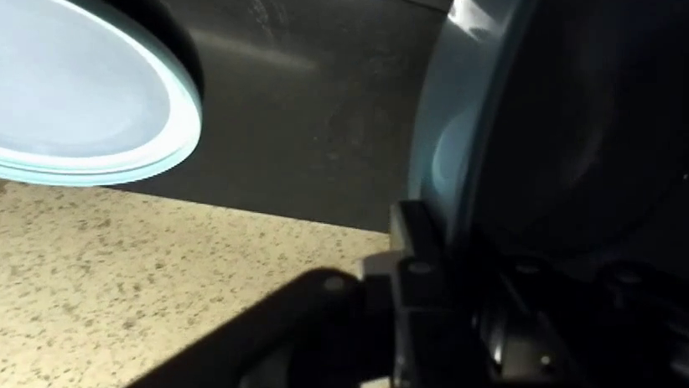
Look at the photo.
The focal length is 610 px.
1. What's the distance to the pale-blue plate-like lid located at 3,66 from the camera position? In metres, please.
Maybe 0.360 m.
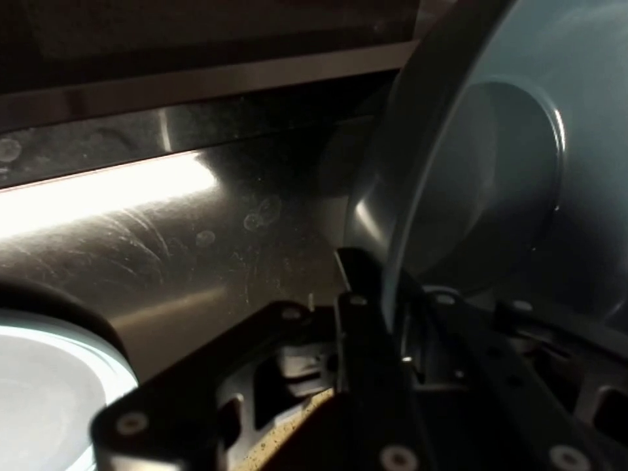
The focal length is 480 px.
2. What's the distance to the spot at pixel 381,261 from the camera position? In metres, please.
Maybe 0.139 m.
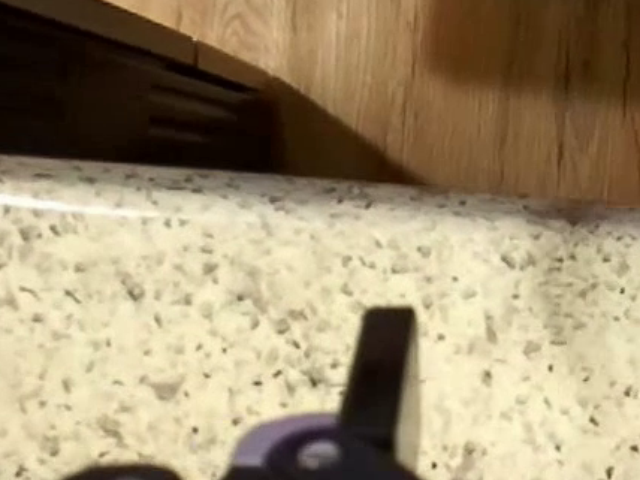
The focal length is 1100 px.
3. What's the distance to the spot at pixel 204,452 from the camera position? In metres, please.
Maybe 0.300 m.
